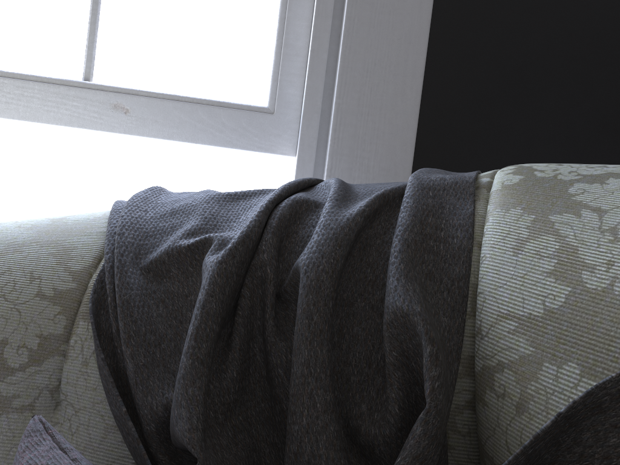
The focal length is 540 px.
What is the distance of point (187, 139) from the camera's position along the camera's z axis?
3.81 ft

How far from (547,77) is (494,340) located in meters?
1.06

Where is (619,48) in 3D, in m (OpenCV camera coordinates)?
(0.74, -0.47, 1.28)

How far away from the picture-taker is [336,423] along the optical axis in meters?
0.42

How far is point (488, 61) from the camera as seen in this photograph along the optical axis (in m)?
1.26

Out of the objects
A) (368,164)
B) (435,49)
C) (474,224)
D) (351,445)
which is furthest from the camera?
(435,49)

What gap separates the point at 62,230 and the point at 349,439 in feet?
1.39

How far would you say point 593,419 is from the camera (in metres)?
0.34

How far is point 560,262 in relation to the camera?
0.41m

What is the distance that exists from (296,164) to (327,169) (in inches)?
2.8

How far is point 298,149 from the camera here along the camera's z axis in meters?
1.13

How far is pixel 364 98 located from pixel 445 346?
766mm

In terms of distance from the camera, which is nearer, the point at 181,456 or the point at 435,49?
the point at 181,456

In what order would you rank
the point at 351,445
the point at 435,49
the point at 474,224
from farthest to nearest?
the point at 435,49, the point at 474,224, the point at 351,445

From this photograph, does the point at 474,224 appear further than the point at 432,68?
No

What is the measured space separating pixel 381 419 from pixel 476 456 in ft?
0.30

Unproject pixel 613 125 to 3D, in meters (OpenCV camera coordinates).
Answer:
(0.73, -0.28, 1.29)

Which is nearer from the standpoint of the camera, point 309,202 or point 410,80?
point 309,202

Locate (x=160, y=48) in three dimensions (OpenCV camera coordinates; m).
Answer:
(-0.33, -0.43, 1.18)

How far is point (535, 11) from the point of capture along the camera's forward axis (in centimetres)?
126

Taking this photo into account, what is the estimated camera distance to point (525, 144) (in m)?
1.27

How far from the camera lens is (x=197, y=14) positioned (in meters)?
1.18

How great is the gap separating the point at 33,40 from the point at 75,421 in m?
0.96
